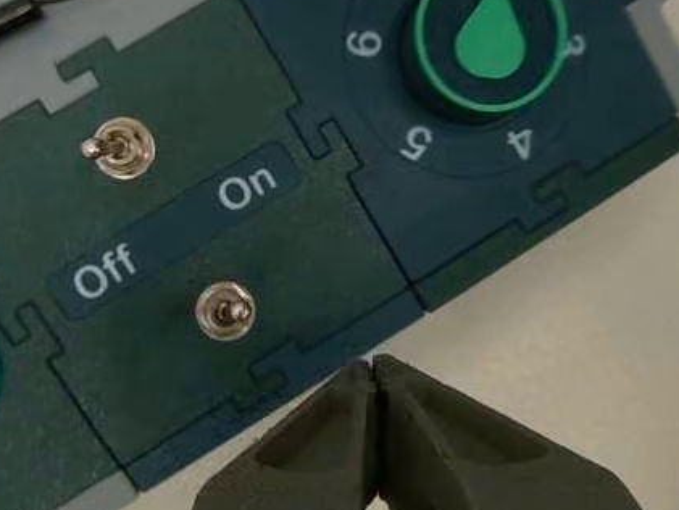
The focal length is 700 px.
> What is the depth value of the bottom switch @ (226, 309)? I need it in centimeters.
The bottom switch @ (226, 309) sits about 19.5 cm away.
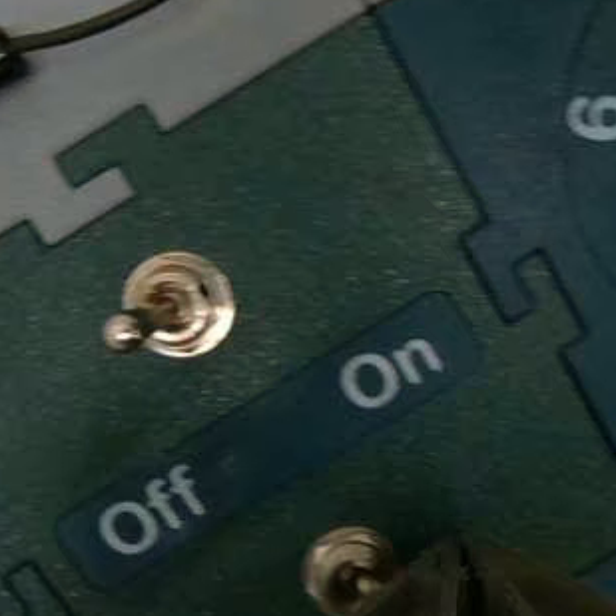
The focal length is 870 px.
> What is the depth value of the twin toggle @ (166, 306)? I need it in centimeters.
The twin toggle @ (166, 306) sits about 13.3 cm away.
